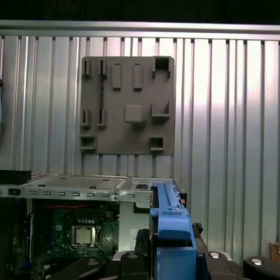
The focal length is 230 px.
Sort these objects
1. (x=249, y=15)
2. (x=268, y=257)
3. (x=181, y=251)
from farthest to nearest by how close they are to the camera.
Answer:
(x=249, y=15) → (x=268, y=257) → (x=181, y=251)

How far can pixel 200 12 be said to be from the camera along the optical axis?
131.3 cm

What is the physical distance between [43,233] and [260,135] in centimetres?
50.3

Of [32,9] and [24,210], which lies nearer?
[24,210]

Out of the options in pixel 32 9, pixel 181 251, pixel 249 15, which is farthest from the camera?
pixel 32 9

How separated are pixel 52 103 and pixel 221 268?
0.51m

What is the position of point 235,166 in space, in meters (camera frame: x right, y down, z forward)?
(0.210, 0.059, 0.495)

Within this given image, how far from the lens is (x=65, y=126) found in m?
0.53

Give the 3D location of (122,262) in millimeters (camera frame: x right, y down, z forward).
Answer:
(-8, 56, 105)

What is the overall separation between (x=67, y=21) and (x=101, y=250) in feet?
1.69

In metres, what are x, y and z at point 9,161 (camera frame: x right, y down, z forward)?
(-0.294, 0.048, 0.534)

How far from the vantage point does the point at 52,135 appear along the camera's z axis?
0.53m

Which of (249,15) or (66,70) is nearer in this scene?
(66,70)

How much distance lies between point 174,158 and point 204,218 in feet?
0.48

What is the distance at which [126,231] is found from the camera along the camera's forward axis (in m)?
0.35

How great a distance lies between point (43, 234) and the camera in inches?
18.58

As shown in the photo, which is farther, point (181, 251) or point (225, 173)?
point (225, 173)

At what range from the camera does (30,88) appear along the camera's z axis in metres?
0.54

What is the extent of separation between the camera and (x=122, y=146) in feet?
1.67

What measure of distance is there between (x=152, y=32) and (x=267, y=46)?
0.854 ft

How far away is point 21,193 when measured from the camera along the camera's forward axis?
35.3cm

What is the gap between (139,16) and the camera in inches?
52.57

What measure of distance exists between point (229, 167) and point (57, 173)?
0.38 metres
